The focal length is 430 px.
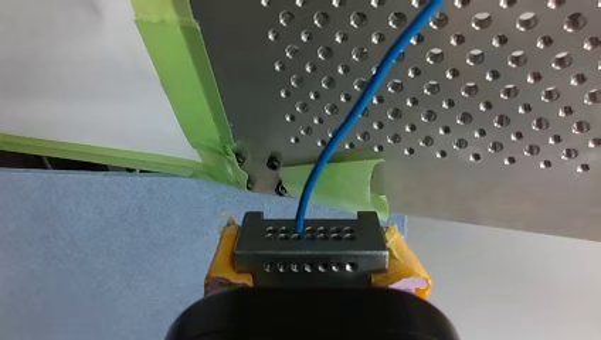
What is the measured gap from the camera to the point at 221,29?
25.7 centimetres

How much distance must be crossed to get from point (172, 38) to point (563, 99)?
0.759ft

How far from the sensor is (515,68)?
0.734 ft

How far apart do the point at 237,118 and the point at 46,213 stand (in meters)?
0.278

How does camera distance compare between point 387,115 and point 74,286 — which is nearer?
point 387,115

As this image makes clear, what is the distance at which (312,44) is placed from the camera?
24.6cm

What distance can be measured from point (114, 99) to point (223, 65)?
0.115m

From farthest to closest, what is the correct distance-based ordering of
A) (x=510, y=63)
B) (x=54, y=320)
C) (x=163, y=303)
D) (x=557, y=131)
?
(x=54, y=320) → (x=163, y=303) → (x=557, y=131) → (x=510, y=63)

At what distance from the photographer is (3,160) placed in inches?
17.96

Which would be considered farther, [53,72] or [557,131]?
[53,72]

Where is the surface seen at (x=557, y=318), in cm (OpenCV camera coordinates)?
(23.7, 12.6, 39.6)

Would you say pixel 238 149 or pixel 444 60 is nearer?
pixel 444 60

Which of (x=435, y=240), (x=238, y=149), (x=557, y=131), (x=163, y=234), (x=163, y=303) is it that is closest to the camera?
(x=557, y=131)

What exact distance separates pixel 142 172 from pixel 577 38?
0.358 meters

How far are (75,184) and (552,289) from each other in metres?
0.451

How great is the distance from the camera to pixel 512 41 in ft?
0.701

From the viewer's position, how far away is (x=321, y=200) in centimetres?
33.9

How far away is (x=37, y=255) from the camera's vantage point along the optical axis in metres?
0.496

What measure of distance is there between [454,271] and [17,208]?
449 mm

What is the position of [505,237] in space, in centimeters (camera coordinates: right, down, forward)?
(15.9, 4.3, 33.6)

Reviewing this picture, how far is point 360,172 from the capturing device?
0.301 meters

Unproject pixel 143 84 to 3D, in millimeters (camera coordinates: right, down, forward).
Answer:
(-116, -72, 314)

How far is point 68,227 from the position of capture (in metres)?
0.463
